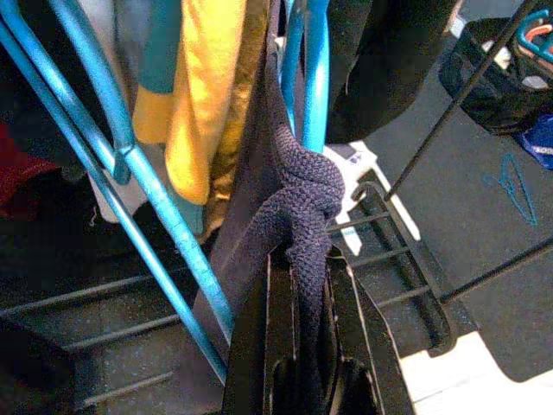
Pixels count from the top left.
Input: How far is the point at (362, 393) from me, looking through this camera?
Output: 6 centimeters
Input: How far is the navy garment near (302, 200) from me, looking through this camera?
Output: 9 centimeters
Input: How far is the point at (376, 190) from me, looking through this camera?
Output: 97 centimeters
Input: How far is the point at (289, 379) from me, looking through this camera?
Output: 7 centimeters
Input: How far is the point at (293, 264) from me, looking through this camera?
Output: 8 centimeters
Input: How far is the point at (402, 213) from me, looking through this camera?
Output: 108 centimeters
